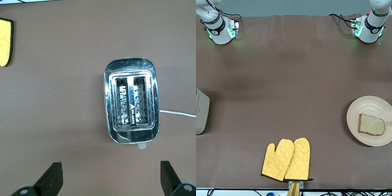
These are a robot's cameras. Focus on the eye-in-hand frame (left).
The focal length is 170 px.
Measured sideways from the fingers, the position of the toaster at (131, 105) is 40 mm to the right.
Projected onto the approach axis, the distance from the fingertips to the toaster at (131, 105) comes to 322 mm.
